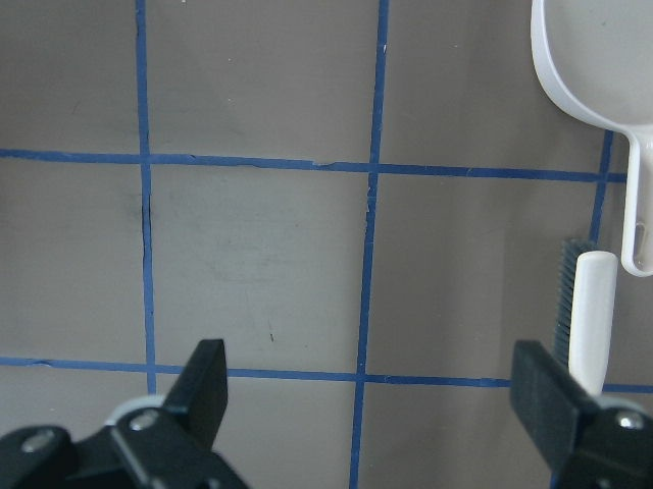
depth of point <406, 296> Approximately 512mm.
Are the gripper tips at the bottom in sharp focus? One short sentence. No, they look blurry compared with the surface behind them.
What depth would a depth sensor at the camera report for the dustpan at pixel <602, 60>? Approximately 478mm.
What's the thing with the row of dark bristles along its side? a small white hand brush
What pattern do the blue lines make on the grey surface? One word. Grid
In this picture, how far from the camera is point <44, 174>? Approximately 500mm.
